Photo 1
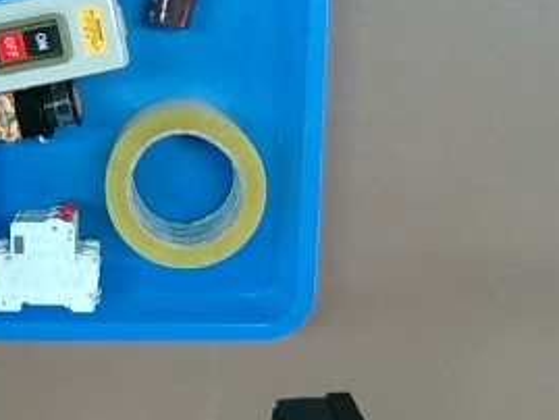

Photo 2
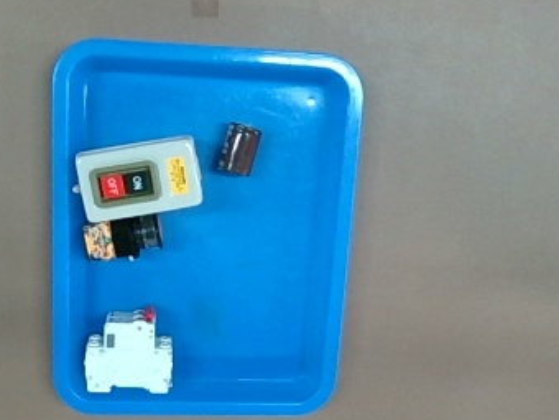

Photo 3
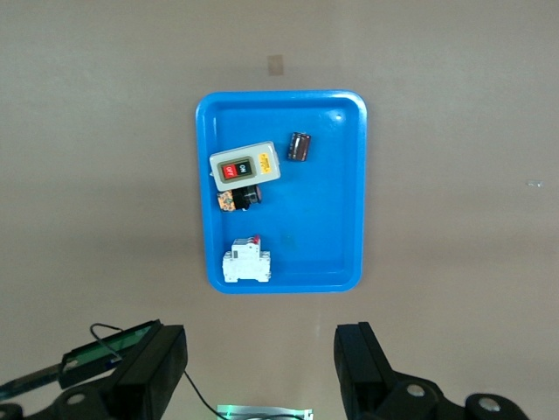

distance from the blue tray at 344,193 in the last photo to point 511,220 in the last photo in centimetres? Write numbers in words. Thirty centimetres.
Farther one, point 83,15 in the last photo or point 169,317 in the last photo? Point 169,317 in the last photo.
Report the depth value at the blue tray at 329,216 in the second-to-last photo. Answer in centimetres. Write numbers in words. Fifty-nine centimetres.
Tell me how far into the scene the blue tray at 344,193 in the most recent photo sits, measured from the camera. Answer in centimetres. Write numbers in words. Fifty-seven centimetres.
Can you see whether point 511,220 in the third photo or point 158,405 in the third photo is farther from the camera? Point 511,220 in the third photo.
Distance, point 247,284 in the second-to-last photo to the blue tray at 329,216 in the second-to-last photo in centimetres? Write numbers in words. Ten centimetres.
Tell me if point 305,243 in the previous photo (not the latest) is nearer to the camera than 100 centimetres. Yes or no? Yes.
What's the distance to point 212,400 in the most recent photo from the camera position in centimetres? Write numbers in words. Sixty-eight centimetres.
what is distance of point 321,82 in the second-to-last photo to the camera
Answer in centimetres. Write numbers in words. Fifty-eight centimetres.
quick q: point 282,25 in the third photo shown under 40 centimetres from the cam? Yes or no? No.
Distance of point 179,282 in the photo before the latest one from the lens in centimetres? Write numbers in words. Fifty-nine centimetres.
